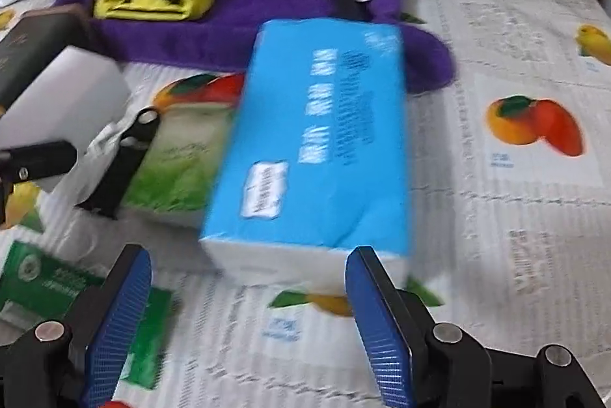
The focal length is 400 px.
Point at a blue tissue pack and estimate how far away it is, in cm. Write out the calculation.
Position in the image: (314, 145)
Opposite edges: (228, 144), (410, 165)
Apparent size = √((410 - 228)² + (165 - 144)²) = 183 px
Actual size ≈ 8.5 cm
Distance = focal length × actual size / apparent size = 400 × 8.5 / 183 = 18.6 cm
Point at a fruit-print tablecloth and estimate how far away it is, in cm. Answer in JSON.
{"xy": [564, 228], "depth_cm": 18.2}
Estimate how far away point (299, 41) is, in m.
0.23
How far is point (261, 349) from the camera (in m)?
0.18
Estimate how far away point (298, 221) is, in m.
0.16
